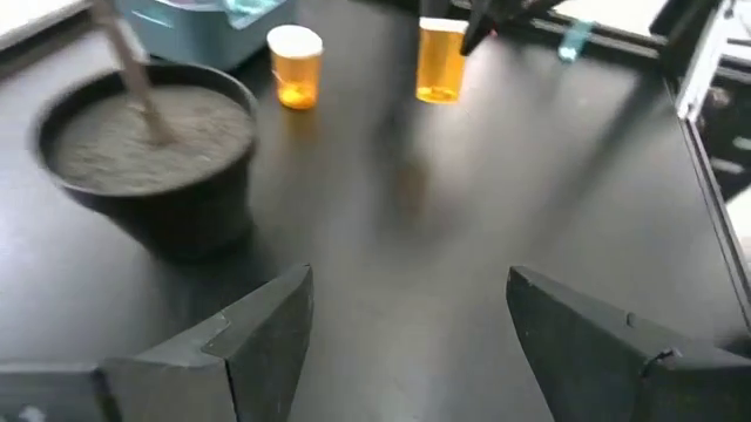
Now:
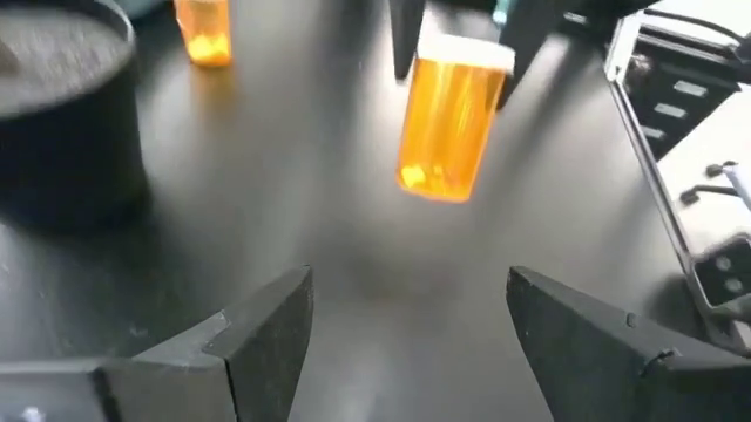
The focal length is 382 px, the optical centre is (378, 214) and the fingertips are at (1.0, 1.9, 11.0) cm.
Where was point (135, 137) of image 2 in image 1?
[247, 186]
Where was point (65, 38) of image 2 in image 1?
[205, 114]
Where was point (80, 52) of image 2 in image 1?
[217, 126]
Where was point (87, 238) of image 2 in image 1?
[206, 268]
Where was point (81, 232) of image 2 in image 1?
[201, 261]
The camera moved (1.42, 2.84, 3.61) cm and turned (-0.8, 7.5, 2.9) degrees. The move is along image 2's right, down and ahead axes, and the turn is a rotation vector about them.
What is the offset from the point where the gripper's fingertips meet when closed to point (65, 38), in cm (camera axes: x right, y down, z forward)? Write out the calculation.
Same point in image 1: (205, 114)
Lens distortion: small
With the camera's turn undone = (205, 114) rotated by (0.8, -7.5, -2.9) degrees = (134, 112)
Disparity in y = 112 − 38 = 74 px
Pixels from centre = 112 − 214 = -102 px
Depth = (focal length × move down − pixels from centre × move ahead) ÷ disparity = (382 × 2.84 − (-102) × 3.61) ÷ 74 = (1084.88 − (-368.22)) ÷ 74 = 1453.1 ÷ 74 = 19.6 cm
Right of the camera ≈ -16.3 cm
Down from the camera ≈ -9.2 cm
From the fingertips = (right, down, depth) − fingertips = (-16.3, -9.2, 19.6) − (1.0, 1.9, 11.0) = (-17.3, -11.1, 8.6) cm
Between the fingers? no
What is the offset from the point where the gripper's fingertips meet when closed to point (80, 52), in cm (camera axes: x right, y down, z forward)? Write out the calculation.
Same point in image 1: (217, 126)
Lens distortion: small
With the camera's turn undone = (217, 126) rotated by (0.8, -7.5, -2.9) degrees = (149, 124)
Disparity in y = 124 − 52 = 72 px
Pixels from centre = 124 − 214 = -90 px
Depth = (focal length × move down − pixels from centre × move ahead) ÷ disparity = (382 × 2.84 − (-90) × 3.61) ÷ 72 = (1084.88 − (-324.9)) ÷ 72 = 1409.78 ÷ 72 = 19.6 cm
Right of the camera ≈ -15.6 cm
Down from the camera ≈ -8.5 cm
From the fingertips = (right, down, depth) − fingertips = (-15.6, -8.5, 19.6) − (1.0, 1.9, 11.0) = (-16.6, -10.4, 8.6) cm
Between the fingers? no
